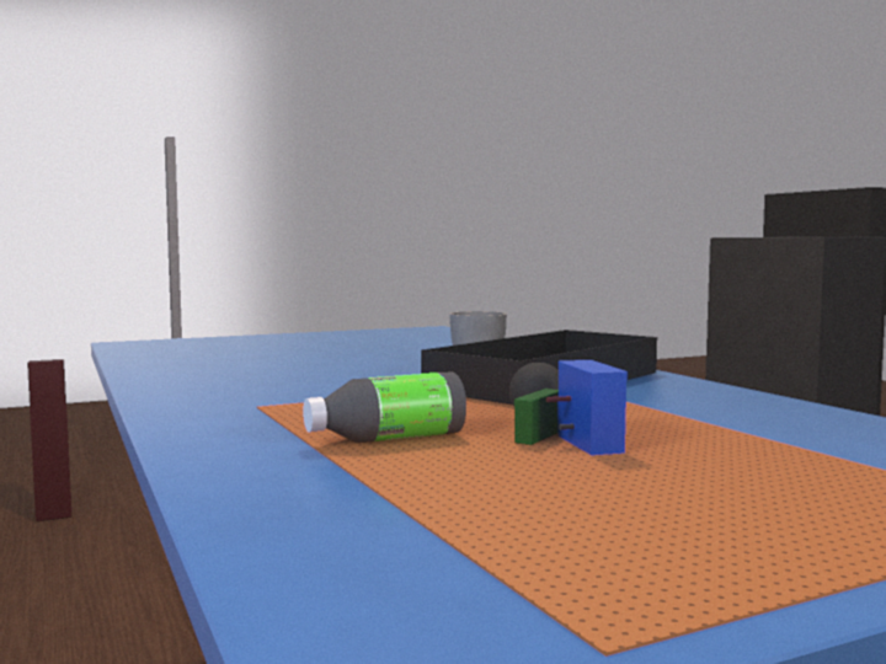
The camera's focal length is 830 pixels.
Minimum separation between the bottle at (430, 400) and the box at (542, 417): 0.046 m
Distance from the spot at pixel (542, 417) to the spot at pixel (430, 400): 0.104 m
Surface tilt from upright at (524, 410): 0 degrees
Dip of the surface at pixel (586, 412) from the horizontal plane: 90 degrees
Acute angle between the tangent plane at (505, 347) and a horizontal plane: 90 degrees
